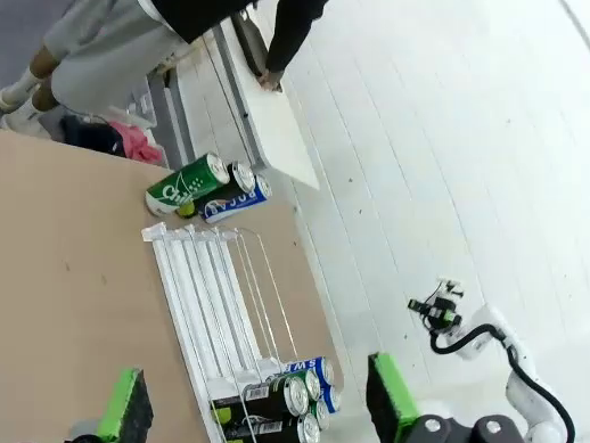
Input: What's the distance to the spot at (482,359) from the camera position?
Options: 1.9 m | 3.4 m | 1.0 m | 0.6 m
Output: 1.9 m
Input: Which one is more in the foreground, the spot at (415,369) or the spot at (35,165)?
Options: the spot at (415,369) | the spot at (35,165)
Output: the spot at (35,165)
Input: Not the pixel distance, the real one: how far is the spot at (305,72) from the spot at (35,165)?
Options: 2.1 m | 3.0 m
Output: 2.1 m
Input: Pick the nearer of the spot at (305,72) and the spot at (548,111).
Options: the spot at (548,111) | the spot at (305,72)
Output: the spot at (548,111)
